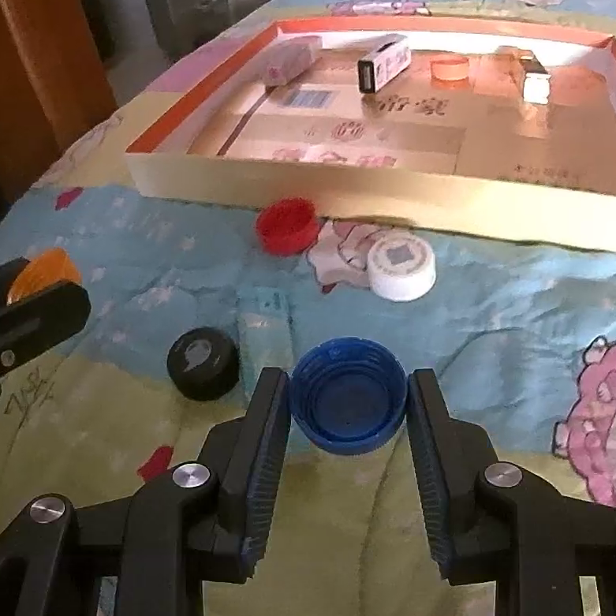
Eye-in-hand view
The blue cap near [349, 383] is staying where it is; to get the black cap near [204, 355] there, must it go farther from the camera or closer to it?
Closer.

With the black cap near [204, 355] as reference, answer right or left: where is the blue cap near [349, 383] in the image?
Right.

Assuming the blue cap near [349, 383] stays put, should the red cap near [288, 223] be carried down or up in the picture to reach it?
Down.

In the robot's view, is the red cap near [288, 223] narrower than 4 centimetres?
Yes.

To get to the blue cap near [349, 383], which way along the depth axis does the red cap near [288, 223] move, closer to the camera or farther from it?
Closer.

